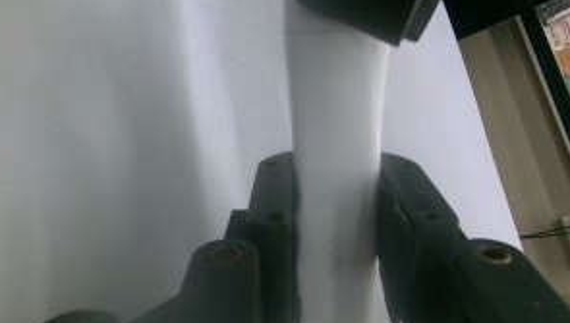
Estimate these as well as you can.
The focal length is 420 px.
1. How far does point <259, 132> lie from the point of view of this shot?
Roughly 15.7 cm.
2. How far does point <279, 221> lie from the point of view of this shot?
Roughly 7.8 cm.
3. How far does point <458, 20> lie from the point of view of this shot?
Roughly 115.8 cm.
